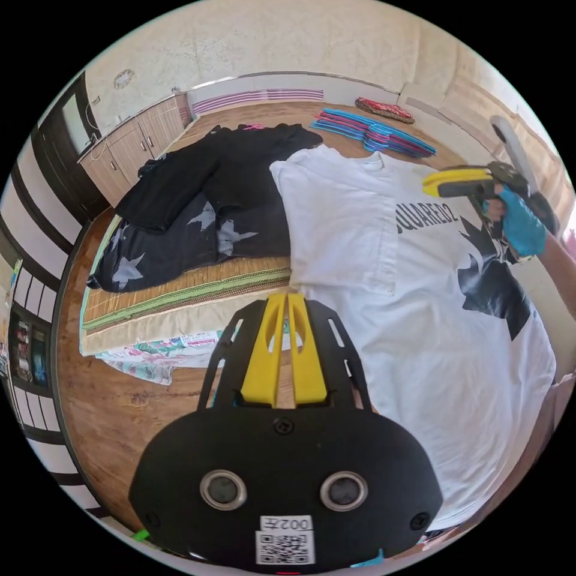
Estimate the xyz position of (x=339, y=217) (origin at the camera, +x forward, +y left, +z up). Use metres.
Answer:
(0.235, -0.073, 0.114)

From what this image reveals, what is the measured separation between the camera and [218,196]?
0.244 m

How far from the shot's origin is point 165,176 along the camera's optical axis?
12.81 inches

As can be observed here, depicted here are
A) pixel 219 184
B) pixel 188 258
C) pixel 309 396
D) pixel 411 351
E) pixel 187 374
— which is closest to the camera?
pixel 309 396

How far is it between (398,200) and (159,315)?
1.502 ft

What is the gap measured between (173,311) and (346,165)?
0.441 meters

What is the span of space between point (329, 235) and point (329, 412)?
0.212 metres

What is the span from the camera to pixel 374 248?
0.215 metres

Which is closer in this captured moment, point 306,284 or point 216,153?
point 306,284

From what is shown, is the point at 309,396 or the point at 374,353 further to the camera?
the point at 374,353

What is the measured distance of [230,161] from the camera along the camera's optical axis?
311 mm

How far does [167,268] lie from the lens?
8.21 inches

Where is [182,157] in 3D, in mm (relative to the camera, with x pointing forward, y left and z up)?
(365, 345, 430)

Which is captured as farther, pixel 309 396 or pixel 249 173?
pixel 249 173

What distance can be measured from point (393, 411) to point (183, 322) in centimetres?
29.1

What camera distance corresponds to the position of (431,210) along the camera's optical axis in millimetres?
271

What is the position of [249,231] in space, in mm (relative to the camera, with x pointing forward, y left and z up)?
(229, 60, 88)

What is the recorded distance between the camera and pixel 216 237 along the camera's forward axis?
22.0cm

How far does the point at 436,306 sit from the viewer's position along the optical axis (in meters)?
0.183

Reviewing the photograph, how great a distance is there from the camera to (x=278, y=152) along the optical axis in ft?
1.092

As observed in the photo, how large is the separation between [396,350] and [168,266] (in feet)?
1.094

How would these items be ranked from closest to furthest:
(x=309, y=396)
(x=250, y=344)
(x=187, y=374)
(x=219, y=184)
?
(x=309, y=396) < (x=250, y=344) < (x=219, y=184) < (x=187, y=374)

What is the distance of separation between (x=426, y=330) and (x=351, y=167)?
362 millimetres
